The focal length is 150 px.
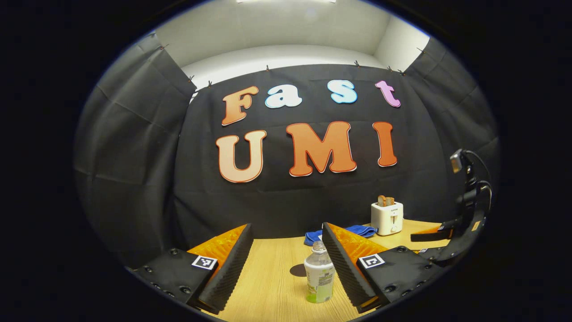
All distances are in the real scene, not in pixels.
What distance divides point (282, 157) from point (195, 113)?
745mm

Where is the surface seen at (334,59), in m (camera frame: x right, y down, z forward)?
(0.478, -1.152, 0.978)

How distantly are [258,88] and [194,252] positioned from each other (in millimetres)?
1043

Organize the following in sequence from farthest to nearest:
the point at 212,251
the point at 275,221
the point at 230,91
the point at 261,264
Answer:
the point at 230,91
the point at 275,221
the point at 261,264
the point at 212,251

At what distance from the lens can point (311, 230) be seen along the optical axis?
655mm

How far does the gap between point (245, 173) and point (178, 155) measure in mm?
510

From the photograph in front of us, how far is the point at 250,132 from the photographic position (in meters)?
0.75

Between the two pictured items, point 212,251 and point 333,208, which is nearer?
point 212,251

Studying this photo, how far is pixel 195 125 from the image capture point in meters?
0.79

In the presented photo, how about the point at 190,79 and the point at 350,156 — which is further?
the point at 190,79

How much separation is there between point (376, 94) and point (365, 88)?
94 mm

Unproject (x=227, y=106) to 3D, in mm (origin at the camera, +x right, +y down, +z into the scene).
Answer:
(-395, -446, 849)

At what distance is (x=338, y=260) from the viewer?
8.0cm

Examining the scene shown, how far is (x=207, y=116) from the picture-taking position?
79.9 cm

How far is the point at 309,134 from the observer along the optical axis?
70.7 cm

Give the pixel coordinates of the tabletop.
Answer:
[272, 286]

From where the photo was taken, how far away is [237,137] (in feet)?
2.44

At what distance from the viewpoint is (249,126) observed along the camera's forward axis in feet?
2.53
